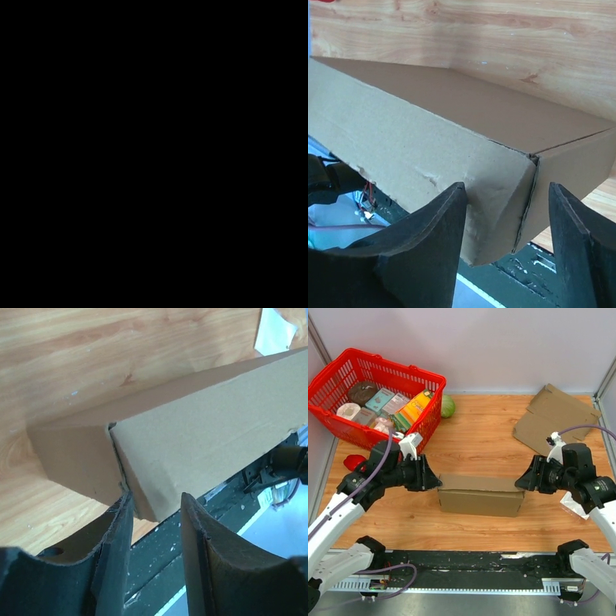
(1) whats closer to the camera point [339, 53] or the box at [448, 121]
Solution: The box at [448, 121].
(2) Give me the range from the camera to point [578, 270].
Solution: 7.6 centimeters.
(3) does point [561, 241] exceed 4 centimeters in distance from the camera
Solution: Yep.
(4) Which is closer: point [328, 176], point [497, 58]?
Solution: Point [497, 58].
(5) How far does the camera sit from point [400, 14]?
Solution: 47.6 centimeters.
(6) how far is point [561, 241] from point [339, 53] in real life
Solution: 64.6 centimeters.
